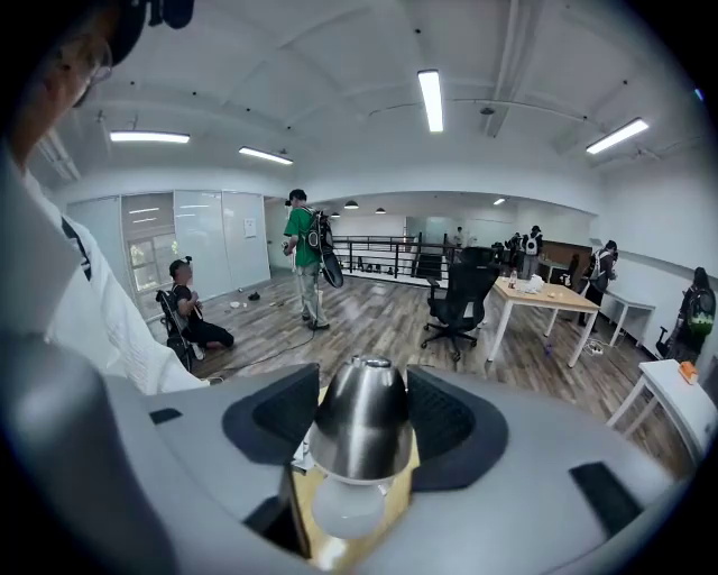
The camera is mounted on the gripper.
How far away does point (273,144) sit from the point where this was shot in feet? Number only.
=> 10.8
How far would I have to move to get from point (384,164) to point (467,318) in a straight line in feet? Number only.
=> 12.2
how far away is point (407,297) from the camera in this shot
[feet] Number only.
=> 10.7
